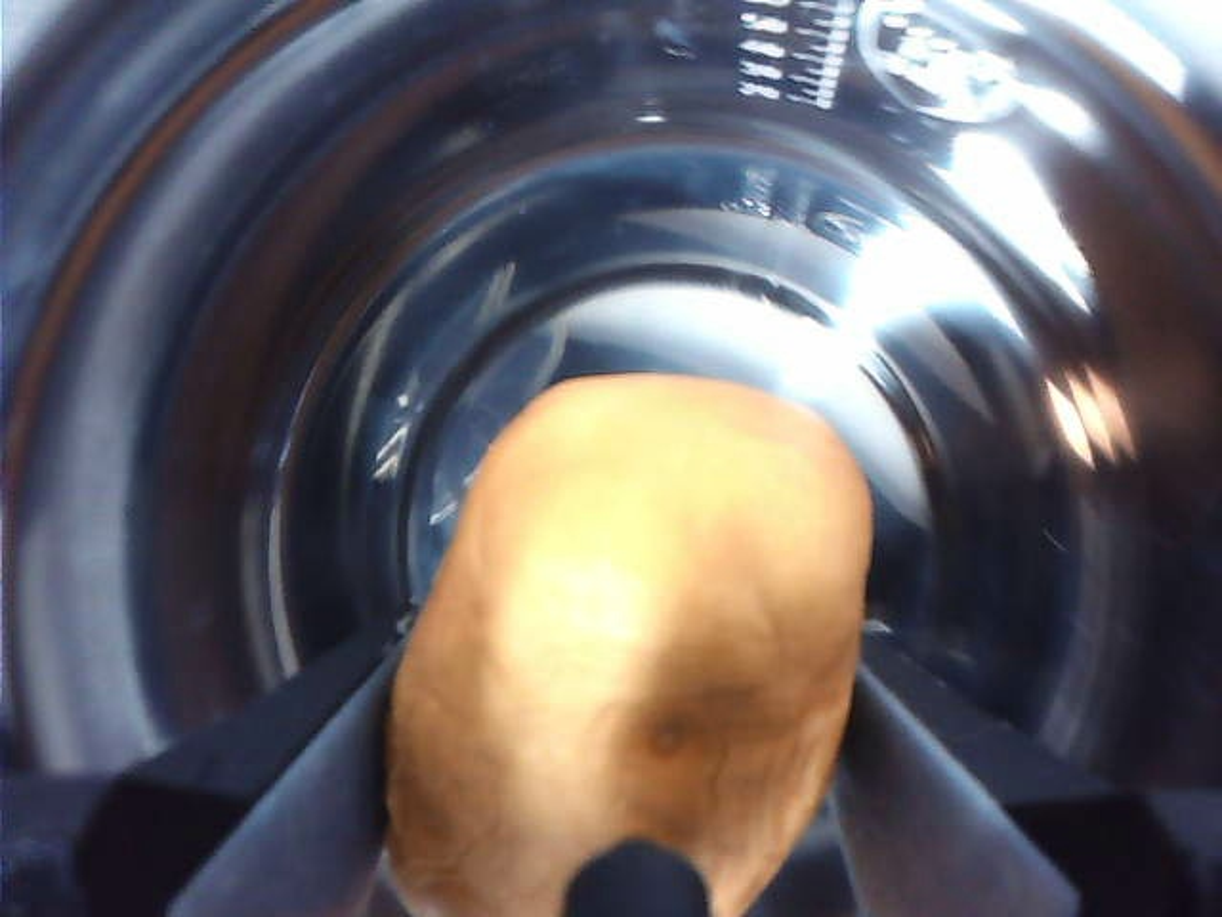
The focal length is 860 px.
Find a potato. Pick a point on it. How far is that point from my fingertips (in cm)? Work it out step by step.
Where the fingertips would meet: pixel (625, 621), depth ~ 13.4 cm
Potato: pixel (631, 633), depth ~ 8.2 cm
Forward = object depth - fingertip depth = 8.2 - 13.4 = -5.2 cm
Right of the fingertips ~ 0.1 cm
Down from the fingertips ~ -0.9 cm
Distance = sqrt(forward**2 + right**2 + down**2) = sqrt((-5.2)**2 + 0.1**2 + (-0.9)**2) = 5.3 cm
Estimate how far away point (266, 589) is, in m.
0.16
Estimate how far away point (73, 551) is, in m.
0.13
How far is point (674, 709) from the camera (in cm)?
8.1
